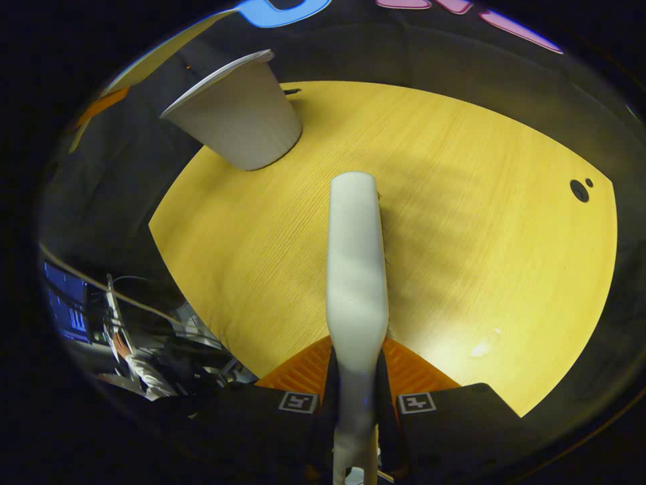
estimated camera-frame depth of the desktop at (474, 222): 23.6 cm.
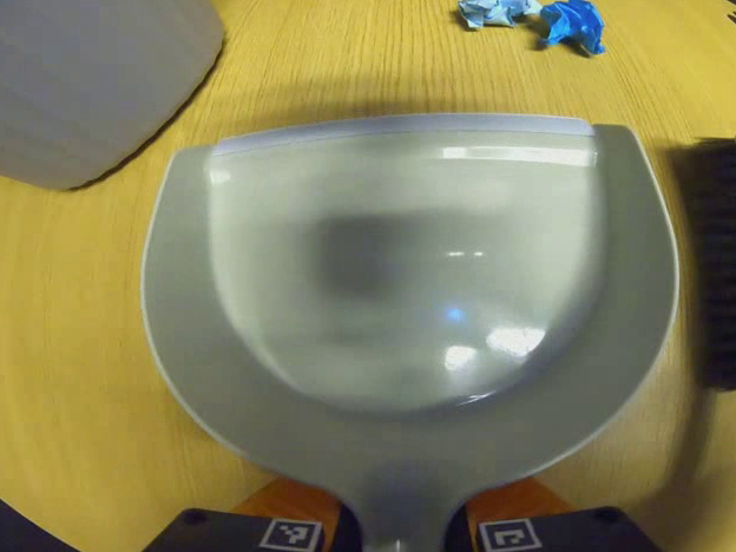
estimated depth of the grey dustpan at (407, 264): 14.3 cm.
